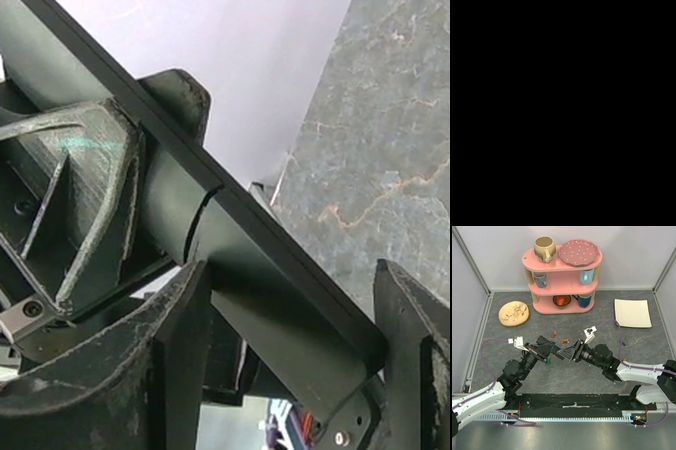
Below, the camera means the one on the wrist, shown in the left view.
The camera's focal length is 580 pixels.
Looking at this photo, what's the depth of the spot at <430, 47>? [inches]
17.1 inches.
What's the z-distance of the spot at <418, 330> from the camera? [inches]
3.8 inches.
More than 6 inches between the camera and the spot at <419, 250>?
Yes.
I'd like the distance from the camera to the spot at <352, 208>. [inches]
19.5 inches.
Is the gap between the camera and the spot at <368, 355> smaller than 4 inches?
No.
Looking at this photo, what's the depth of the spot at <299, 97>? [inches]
27.1 inches.
